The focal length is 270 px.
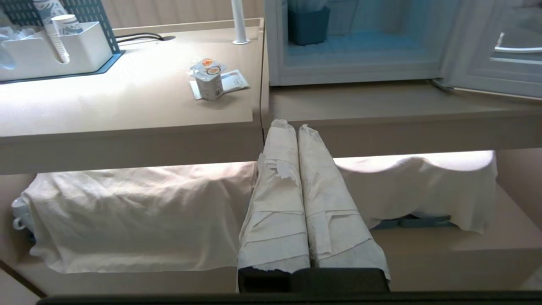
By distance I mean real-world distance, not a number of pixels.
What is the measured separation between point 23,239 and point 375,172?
3.687 ft

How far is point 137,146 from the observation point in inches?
21.51

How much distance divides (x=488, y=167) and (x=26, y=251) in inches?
56.54

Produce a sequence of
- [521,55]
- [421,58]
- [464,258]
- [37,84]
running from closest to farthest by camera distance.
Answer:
[521,55] < [421,58] < [37,84] < [464,258]

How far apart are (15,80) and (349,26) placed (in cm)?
92.1

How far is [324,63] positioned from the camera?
0.577 metres

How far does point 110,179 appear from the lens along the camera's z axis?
0.871m

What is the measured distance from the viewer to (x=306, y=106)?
21.57 inches

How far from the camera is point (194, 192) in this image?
80.7 cm

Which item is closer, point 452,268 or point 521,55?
point 521,55

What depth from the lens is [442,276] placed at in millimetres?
926

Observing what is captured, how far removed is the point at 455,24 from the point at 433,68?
91mm

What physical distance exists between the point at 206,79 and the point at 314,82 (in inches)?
8.84

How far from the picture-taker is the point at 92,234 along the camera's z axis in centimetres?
87.3

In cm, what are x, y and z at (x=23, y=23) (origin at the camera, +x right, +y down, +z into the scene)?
(-71.2, -37.4, 79.0)

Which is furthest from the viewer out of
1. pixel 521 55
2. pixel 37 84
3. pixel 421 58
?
pixel 37 84

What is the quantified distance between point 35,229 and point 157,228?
1.286 ft

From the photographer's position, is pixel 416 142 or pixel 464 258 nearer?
pixel 416 142

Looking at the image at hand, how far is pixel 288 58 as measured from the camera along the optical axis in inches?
23.54

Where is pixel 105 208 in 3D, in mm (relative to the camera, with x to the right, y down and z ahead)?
(-509, 168, 840)

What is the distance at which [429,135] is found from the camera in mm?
539

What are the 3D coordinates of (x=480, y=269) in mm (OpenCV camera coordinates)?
(694, 385, 907)

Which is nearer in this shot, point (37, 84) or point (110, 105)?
point (110, 105)
